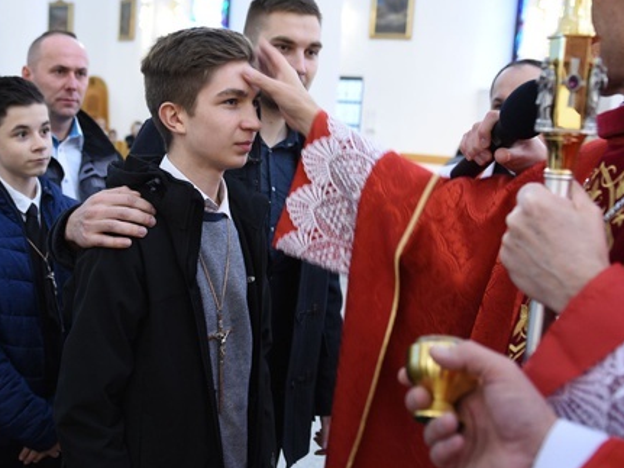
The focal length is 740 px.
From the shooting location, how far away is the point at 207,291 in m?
1.70

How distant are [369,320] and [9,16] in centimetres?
960

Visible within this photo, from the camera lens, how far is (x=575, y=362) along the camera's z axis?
1065 millimetres

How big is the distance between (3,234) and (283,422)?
1.06 metres

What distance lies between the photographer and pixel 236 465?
1.75 metres

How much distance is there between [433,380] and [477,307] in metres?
0.63

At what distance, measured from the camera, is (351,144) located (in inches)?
63.9

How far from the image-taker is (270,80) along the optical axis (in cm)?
165

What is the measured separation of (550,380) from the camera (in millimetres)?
1073

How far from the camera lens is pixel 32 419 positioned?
209 centimetres

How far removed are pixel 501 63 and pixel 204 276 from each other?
15.9 meters

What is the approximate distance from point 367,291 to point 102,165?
204 centimetres

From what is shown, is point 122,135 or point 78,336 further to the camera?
point 122,135

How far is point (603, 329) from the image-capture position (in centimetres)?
105

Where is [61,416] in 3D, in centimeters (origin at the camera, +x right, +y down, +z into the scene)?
(-53, 38, 151)

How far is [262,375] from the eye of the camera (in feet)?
5.95

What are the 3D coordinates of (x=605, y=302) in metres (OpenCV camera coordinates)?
(0.40, 0.09, 1.06)

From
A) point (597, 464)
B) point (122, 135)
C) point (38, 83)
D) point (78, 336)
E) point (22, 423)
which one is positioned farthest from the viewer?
point (122, 135)

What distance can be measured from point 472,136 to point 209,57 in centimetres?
64

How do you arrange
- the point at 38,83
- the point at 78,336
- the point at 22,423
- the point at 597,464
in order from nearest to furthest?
1. the point at 597,464
2. the point at 78,336
3. the point at 22,423
4. the point at 38,83

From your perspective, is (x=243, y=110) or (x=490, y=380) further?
(x=243, y=110)

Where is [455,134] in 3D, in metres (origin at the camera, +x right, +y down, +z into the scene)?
(3.08, -2.18, 16.54)

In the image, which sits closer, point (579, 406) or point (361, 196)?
point (579, 406)
